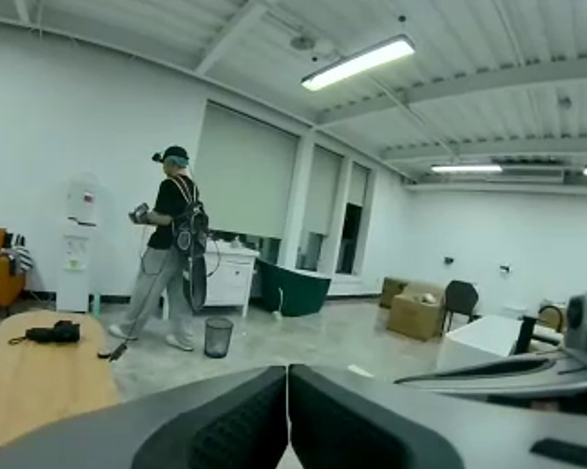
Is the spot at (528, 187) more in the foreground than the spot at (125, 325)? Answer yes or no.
no
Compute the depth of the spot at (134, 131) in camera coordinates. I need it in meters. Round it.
2.6
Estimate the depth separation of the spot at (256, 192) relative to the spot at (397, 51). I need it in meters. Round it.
2.0
